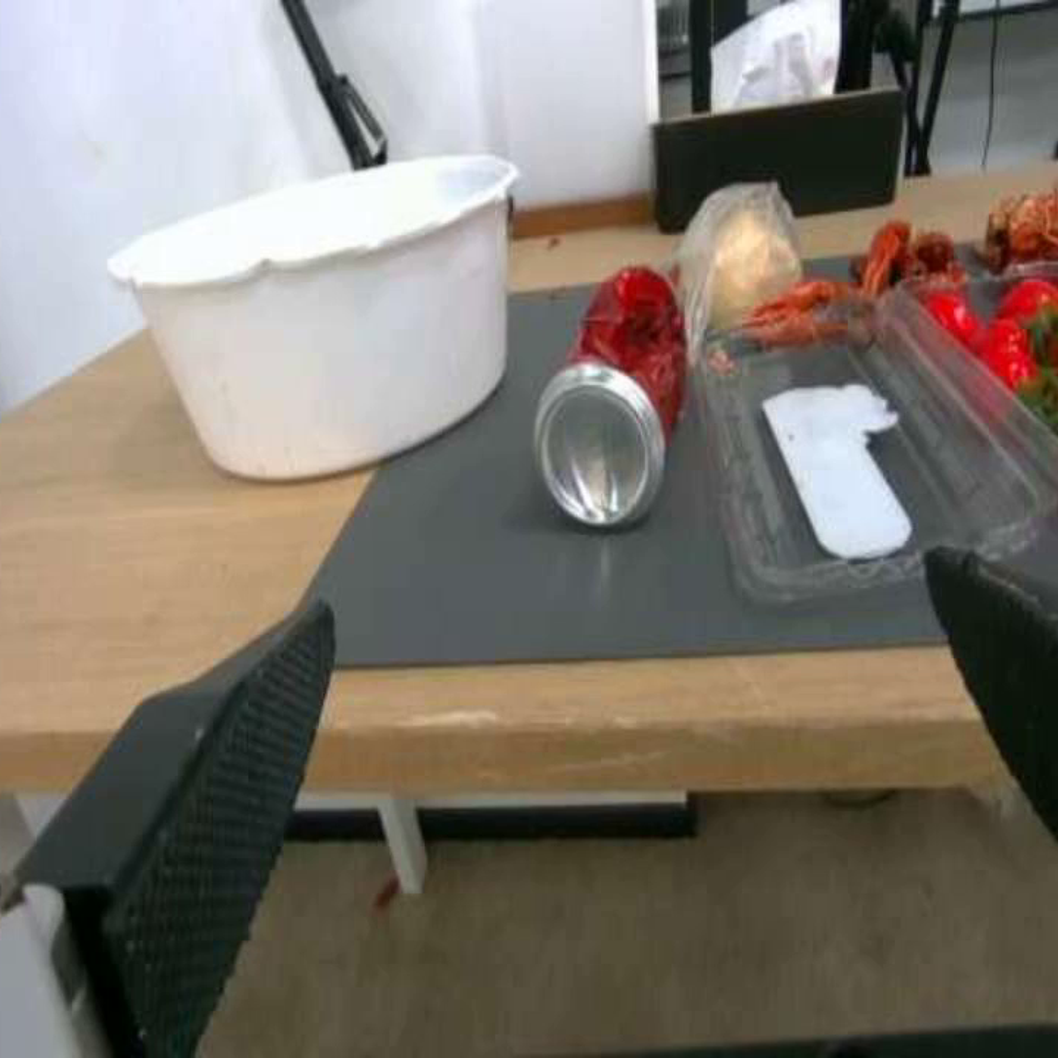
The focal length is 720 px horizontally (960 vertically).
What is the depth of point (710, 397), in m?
0.381
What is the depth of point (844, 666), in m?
0.235
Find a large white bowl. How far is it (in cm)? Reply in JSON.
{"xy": [325, 315], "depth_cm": 34.6}
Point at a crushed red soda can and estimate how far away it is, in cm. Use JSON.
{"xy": [612, 415], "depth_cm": 29.0}
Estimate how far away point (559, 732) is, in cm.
23.5
